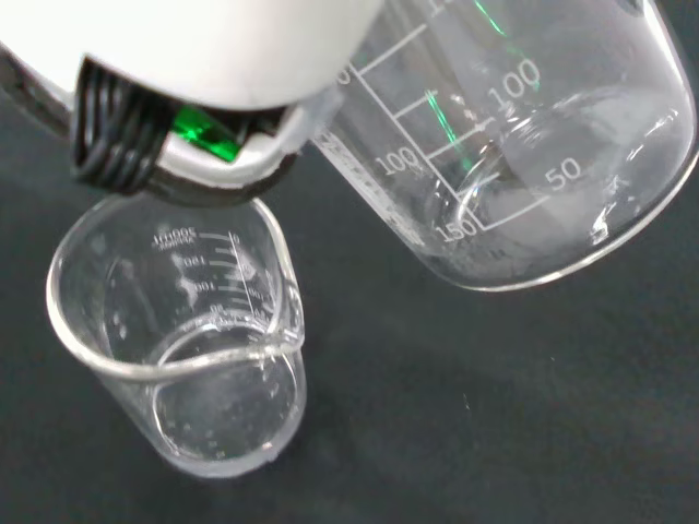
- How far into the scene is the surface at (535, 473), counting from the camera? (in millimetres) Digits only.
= 258
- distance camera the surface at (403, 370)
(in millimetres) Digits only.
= 283
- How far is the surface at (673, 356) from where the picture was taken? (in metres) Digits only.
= 0.284
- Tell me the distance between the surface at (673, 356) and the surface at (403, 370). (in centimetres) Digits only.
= 11.4
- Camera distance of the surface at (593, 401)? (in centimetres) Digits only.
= 27.4
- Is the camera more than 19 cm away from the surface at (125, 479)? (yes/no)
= yes
